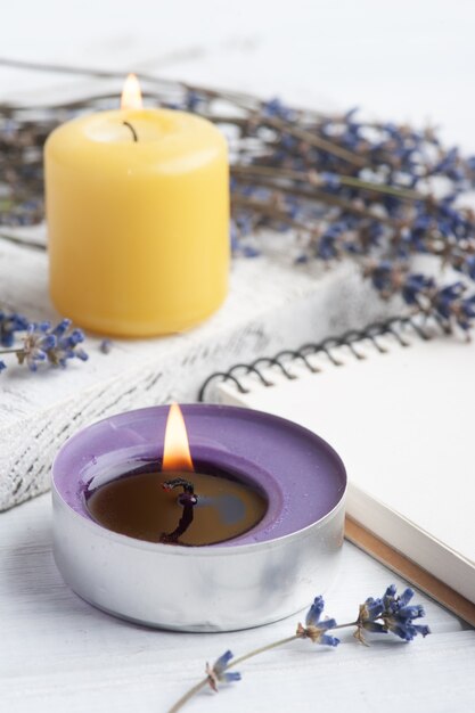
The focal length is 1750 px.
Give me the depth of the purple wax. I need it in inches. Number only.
14.6
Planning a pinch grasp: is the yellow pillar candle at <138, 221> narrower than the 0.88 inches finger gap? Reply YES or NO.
NO
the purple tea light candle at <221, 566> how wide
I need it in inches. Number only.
2.2
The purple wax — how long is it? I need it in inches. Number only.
2.3
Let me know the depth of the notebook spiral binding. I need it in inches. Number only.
17.0
